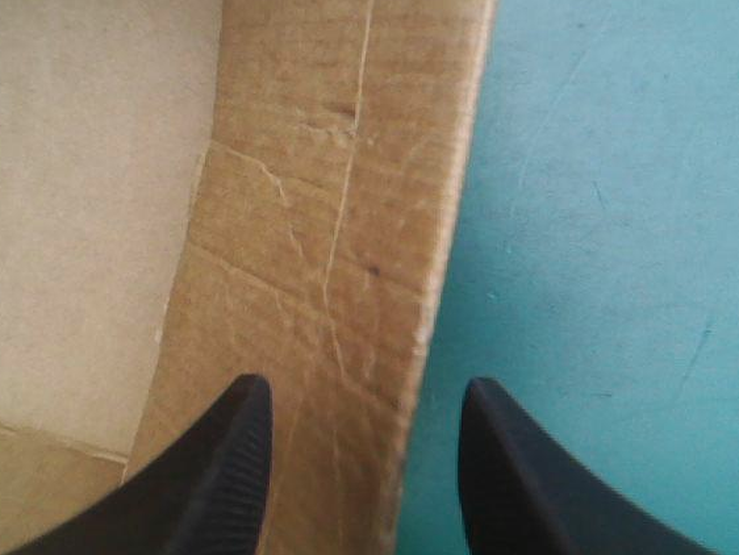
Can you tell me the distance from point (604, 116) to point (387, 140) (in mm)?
111

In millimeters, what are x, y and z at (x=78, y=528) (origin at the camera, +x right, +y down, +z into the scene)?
(-32, 27, 72)

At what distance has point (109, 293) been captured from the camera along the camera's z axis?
22.9cm

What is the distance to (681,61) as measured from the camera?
0.204m

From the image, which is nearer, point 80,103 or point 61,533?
point 61,533

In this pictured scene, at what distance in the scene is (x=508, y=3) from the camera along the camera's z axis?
0.207 meters

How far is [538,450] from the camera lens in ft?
0.306

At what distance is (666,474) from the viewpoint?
0.218m

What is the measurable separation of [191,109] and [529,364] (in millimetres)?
143

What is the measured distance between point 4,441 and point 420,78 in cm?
20.5

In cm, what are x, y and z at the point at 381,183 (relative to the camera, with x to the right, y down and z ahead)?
(0.2, -1.8, 12.7)

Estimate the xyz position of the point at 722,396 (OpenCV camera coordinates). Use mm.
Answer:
(112, 38, 212)

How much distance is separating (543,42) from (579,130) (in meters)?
0.030

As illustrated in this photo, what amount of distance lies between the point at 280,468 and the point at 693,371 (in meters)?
0.141

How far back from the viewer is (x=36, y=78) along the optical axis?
225 millimetres

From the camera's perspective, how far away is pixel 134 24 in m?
0.220

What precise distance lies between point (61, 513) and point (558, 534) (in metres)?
0.190

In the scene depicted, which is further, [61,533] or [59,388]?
[59,388]

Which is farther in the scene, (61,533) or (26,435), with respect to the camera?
(26,435)

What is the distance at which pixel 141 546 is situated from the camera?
68mm

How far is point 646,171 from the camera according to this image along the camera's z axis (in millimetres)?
208
